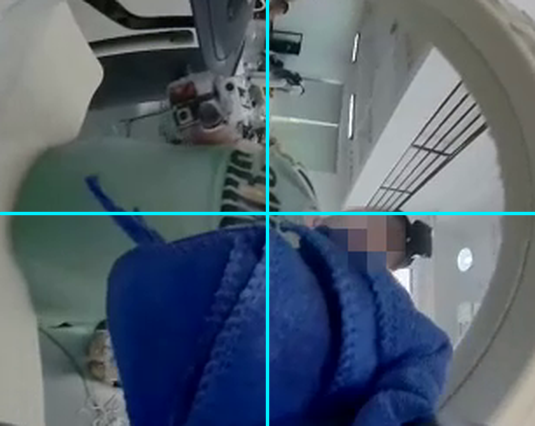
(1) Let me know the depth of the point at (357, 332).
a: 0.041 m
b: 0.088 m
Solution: b
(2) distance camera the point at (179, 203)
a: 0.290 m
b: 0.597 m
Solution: b
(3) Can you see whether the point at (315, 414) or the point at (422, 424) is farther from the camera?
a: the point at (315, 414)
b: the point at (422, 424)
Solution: a
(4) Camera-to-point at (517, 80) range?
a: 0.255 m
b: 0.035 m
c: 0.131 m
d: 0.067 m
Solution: c
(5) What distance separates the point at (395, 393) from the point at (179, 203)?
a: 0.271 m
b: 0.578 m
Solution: b
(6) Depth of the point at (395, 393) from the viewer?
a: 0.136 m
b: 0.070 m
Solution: b
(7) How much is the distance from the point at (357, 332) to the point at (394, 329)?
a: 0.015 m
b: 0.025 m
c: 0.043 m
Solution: a
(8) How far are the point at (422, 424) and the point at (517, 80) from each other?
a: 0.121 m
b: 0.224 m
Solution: b
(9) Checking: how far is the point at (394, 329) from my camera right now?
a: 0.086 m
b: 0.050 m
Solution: a
